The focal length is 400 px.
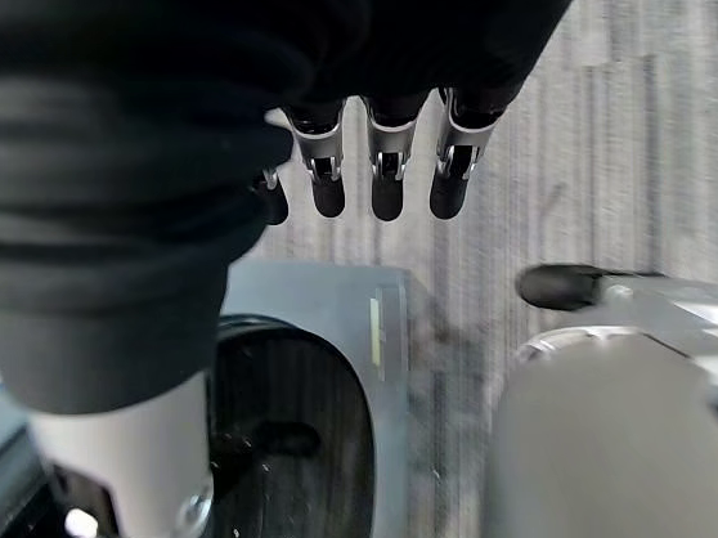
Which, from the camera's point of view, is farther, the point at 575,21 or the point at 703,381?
the point at 575,21

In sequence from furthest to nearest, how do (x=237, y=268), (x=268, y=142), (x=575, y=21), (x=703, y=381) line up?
(x=575, y=21), (x=237, y=268), (x=703, y=381), (x=268, y=142)

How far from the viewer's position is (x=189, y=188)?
0.176ft

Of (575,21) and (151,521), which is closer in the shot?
(151,521)

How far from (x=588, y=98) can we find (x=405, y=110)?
55.6cm

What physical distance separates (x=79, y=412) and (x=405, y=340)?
616 mm

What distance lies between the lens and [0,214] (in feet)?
0.152

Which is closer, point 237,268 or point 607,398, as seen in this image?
point 607,398

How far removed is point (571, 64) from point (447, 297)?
0.368 metres

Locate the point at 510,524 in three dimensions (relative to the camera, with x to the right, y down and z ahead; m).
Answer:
(0.051, 0.086, 0.136)

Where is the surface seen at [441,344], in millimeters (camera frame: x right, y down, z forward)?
(132, 120, 646)

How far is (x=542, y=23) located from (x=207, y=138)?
0.219ft

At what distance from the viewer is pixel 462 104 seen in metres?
0.122

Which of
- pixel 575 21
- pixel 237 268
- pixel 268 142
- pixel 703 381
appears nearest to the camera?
pixel 268 142

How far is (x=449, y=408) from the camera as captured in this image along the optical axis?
0.649 metres

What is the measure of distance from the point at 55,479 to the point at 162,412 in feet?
0.071

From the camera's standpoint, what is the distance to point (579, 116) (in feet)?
1.864

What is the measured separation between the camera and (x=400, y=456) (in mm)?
674

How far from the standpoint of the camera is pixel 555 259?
582mm

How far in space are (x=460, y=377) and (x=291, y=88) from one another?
24.77 inches

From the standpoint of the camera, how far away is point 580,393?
164 mm

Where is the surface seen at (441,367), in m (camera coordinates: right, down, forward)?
(0.133, 0.158, 0.648)

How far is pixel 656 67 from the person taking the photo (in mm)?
540
